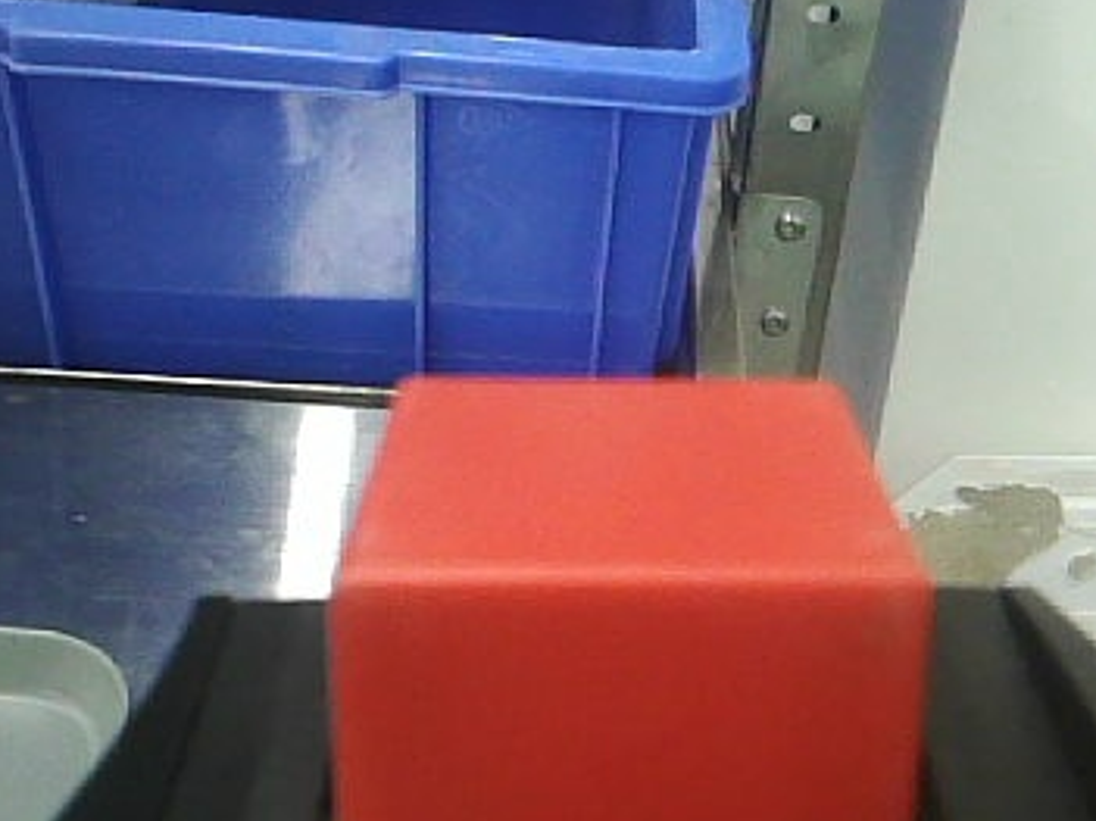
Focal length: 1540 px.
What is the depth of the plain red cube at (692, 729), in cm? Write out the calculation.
Physical size ~ 3.0 cm
Endpoints: (334, 726), (918, 731)
Size in the image = sqrt((918 - 334)**2 + (731 - 726)**2) = 584 px
Depth = focal length * physical size / size in the image = 1540 * 3.0 / 584 = 7.9 cm
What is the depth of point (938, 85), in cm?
77.1
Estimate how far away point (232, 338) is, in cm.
57.6
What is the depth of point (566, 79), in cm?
49.6
